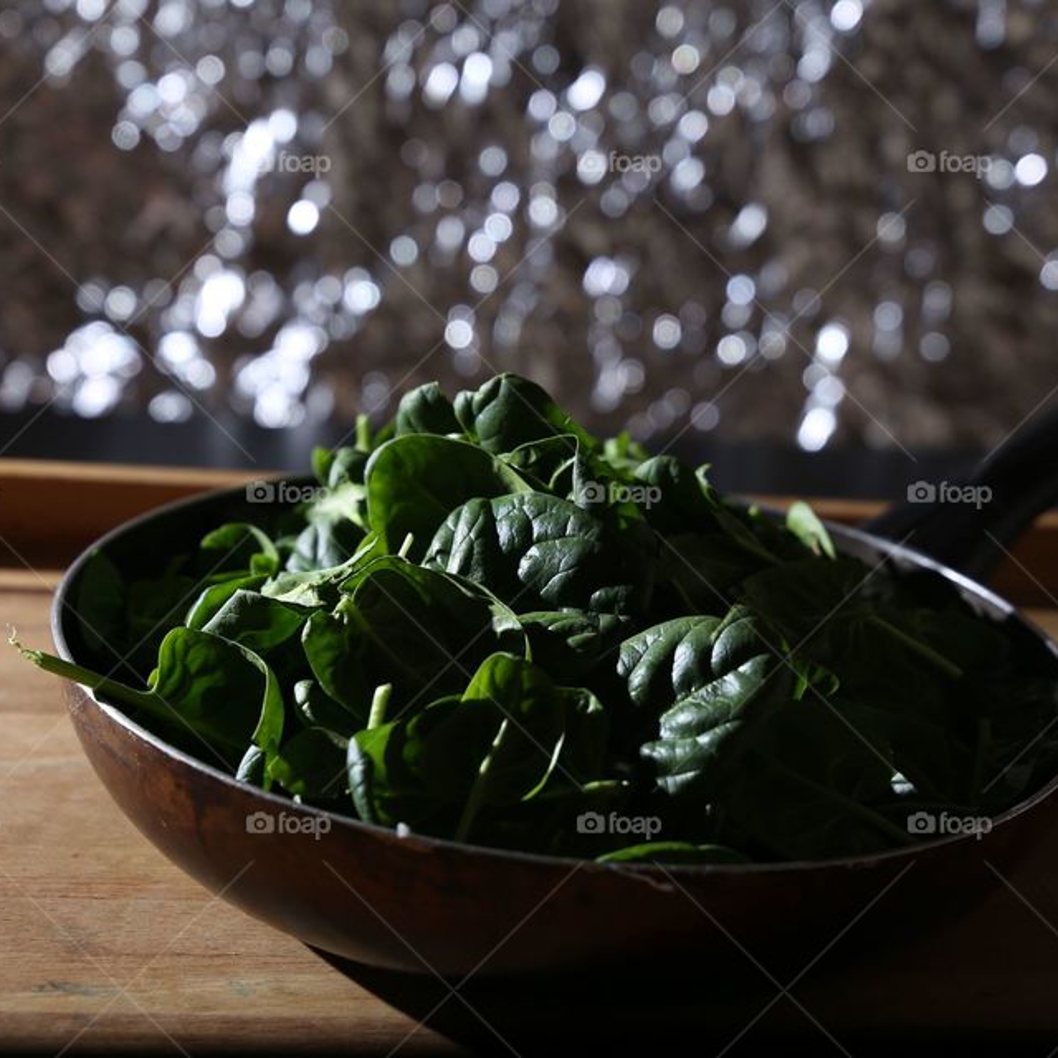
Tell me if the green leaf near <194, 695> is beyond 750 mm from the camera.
Nope.
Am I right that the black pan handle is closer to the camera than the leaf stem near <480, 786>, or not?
Nope.
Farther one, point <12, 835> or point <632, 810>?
point <12, 835>
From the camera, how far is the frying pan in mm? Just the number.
479
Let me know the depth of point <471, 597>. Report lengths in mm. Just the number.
528
